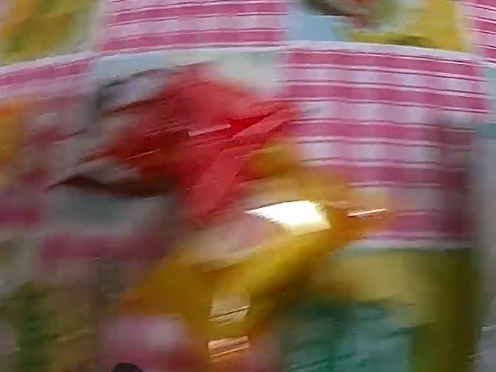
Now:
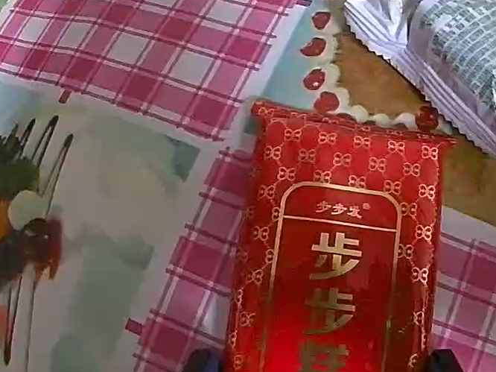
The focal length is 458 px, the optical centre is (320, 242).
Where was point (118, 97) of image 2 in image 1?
out of view
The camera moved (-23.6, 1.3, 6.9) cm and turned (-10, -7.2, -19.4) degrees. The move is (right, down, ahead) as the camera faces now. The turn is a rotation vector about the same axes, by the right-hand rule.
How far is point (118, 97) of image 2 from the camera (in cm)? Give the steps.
Same point in image 1: out of view, so can't triangulate
Depth ≈ 13.9 cm
